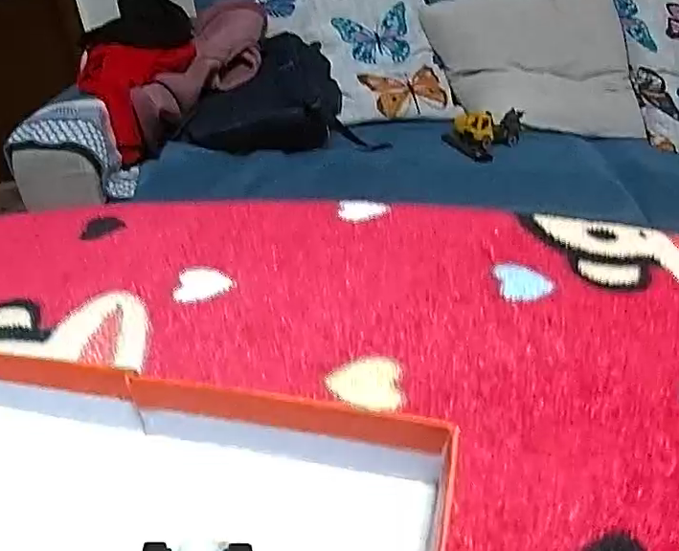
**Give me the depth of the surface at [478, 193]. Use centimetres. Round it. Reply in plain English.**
In camera coordinates, the surface at [478, 193] has a depth of 111 cm.

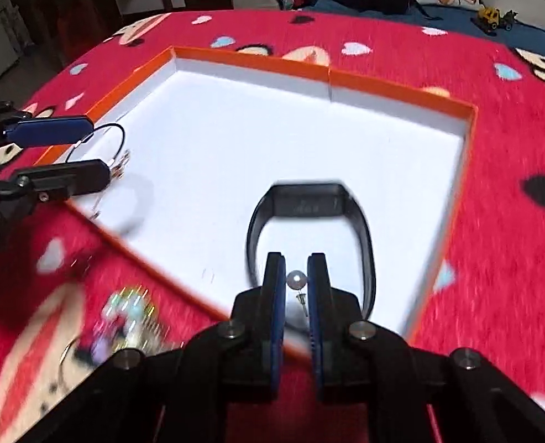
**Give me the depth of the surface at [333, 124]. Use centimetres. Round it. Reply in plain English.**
In camera coordinates, the surface at [333, 124] has a depth of 24 cm.

